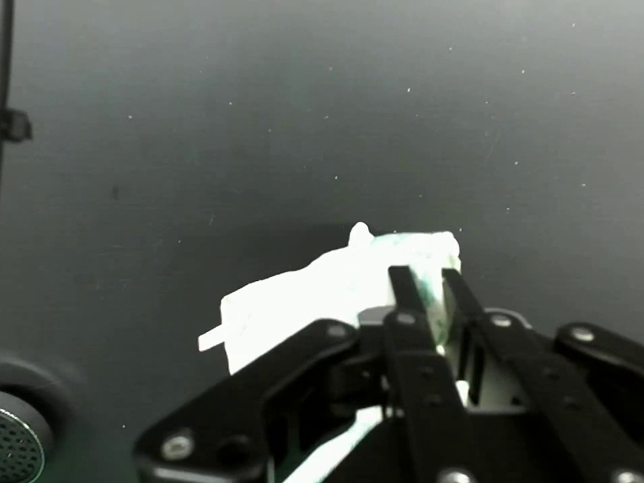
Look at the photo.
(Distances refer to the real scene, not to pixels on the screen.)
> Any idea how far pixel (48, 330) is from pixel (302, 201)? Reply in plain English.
Estimated: 226 millimeters.
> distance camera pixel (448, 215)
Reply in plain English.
About 342 millimeters from the camera.
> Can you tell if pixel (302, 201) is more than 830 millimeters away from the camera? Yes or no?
no
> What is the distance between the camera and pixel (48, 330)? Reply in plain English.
It's 389 millimeters away.
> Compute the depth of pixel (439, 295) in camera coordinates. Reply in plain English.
165 millimeters.
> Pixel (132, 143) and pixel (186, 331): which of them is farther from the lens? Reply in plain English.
Pixel (186, 331) is more distant.
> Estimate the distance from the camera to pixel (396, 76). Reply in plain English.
Pixel (396, 76) sits about 308 millimeters away.
